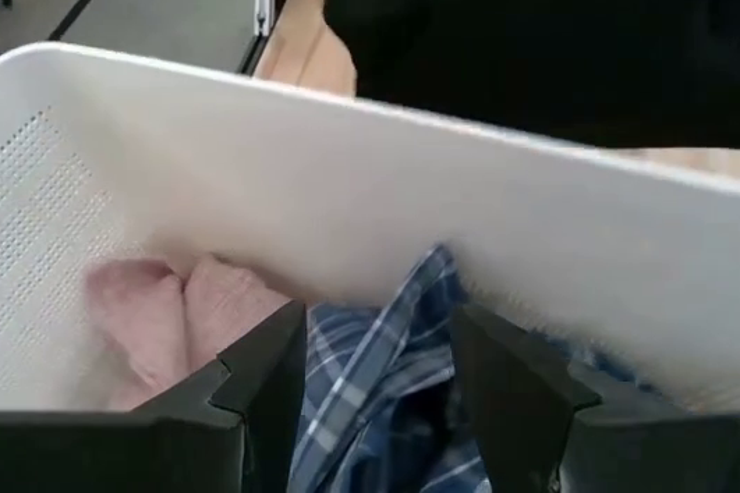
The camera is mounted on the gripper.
**what in-plane offset gets the end effector aligned with the blue plaid shirt at (400,339) in the wrist cam view**
Right by 0.015 m and down by 0.040 m

**At what distance from the camera does the blue plaid shirt at (400,339) appear?**
0.176 m

